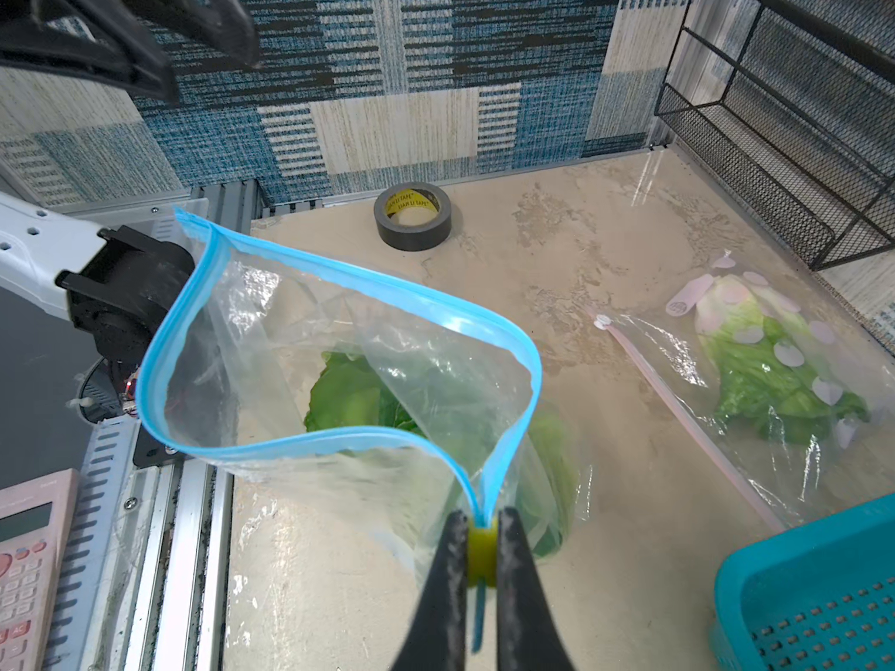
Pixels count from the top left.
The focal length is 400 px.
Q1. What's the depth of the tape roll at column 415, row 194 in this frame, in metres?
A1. 0.583 m

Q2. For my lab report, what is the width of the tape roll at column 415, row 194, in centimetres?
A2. 10.3 cm

